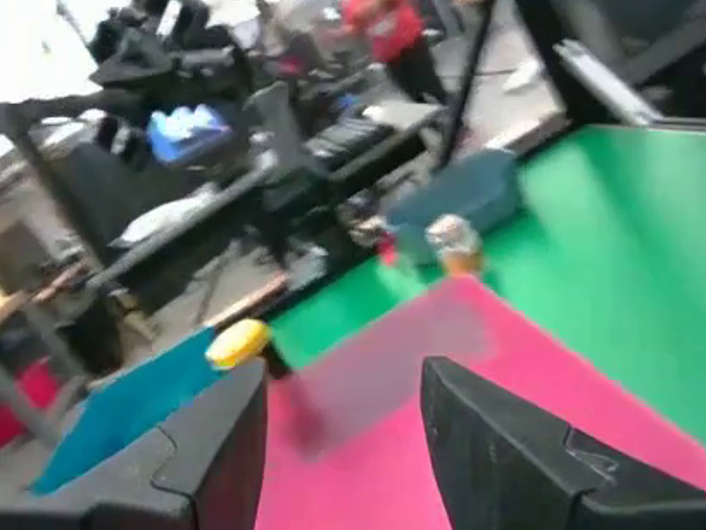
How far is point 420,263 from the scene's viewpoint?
2.093 feet

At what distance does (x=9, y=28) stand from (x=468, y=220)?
426.0 cm

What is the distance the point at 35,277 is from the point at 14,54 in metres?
1.62

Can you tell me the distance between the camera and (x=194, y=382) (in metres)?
0.68

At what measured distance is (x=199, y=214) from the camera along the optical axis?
1.10 m

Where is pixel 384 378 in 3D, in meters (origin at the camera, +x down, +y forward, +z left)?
(0.086, 0.425, -0.022)

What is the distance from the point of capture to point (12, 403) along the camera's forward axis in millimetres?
2717

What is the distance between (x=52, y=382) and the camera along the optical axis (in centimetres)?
319.3

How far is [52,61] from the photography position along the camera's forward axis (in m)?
3.85

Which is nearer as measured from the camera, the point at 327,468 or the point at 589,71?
the point at 327,468

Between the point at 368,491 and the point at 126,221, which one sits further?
the point at 126,221

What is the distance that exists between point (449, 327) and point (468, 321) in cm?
1.4

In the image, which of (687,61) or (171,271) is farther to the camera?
(171,271)

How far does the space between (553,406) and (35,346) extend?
3635 mm

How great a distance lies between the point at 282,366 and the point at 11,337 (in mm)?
3422

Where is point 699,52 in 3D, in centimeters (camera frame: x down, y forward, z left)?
(-26.7, 75.5, -43.3)

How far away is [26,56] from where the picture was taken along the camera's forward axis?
12.421ft

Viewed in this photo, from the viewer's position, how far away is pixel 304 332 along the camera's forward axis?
67.0 cm

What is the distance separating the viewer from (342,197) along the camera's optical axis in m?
0.76

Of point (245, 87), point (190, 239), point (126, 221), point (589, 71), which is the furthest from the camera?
point (126, 221)

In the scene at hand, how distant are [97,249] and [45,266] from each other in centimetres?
351.6

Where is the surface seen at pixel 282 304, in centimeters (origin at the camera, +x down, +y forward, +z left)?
(5.5, 77.1, 10.0)

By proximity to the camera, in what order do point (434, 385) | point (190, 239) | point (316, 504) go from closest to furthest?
1. point (434, 385)
2. point (316, 504)
3. point (190, 239)
